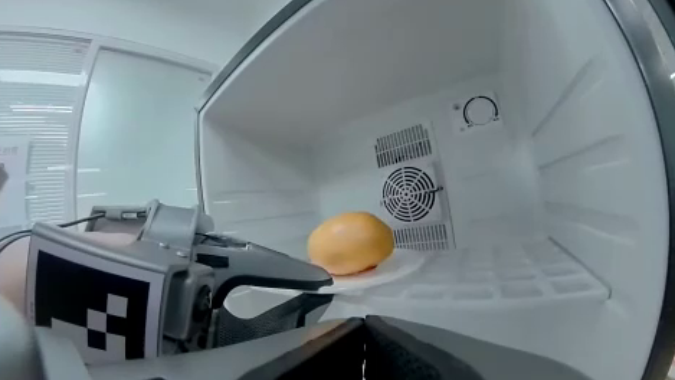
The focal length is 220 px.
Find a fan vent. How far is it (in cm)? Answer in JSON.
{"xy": [408, 190], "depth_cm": 31.9}
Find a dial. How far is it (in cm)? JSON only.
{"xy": [481, 110], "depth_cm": 25.8}
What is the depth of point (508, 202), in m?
0.254
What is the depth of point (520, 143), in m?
0.239
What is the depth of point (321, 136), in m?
0.370
